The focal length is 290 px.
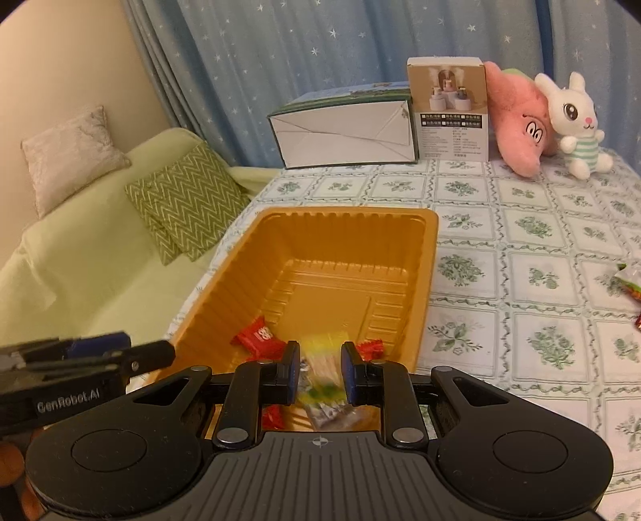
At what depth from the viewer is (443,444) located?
0.05 metres

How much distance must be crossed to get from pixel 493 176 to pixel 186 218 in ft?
3.36

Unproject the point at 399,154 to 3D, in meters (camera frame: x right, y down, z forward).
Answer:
(0.143, -0.221, 0.493)

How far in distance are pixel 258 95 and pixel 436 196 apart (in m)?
0.94

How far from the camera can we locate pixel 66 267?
33.64 inches

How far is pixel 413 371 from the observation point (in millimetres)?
183

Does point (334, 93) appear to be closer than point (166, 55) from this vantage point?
Yes

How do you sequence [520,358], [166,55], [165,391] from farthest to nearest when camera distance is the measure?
[166,55] > [520,358] > [165,391]

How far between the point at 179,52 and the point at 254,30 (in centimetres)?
43.5

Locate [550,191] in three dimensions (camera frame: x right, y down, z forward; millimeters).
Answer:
(363, -136, 354)

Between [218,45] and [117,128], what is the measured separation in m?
0.65

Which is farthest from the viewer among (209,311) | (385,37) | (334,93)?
(385,37)

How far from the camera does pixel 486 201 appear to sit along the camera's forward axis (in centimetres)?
37.4

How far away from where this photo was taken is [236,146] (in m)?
1.29

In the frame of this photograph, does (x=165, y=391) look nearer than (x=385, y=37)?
Yes

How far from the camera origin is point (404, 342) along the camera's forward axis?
202 mm

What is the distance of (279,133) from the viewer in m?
0.54

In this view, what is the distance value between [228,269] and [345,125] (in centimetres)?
35.2

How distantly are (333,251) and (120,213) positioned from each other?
3.464 feet

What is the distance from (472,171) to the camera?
0.44 meters

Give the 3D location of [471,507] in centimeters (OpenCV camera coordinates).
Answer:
(2.6, 3.9, 3.4)

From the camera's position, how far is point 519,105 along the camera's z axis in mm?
366

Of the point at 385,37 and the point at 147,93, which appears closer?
the point at 385,37
